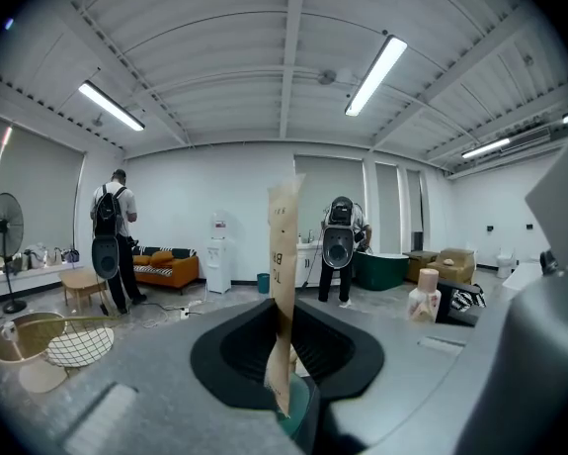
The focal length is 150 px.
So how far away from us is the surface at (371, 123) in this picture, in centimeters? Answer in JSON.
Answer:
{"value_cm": 216.8}
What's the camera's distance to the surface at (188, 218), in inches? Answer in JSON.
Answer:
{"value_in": 100.5}
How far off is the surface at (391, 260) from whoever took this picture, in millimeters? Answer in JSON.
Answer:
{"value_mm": 2172}
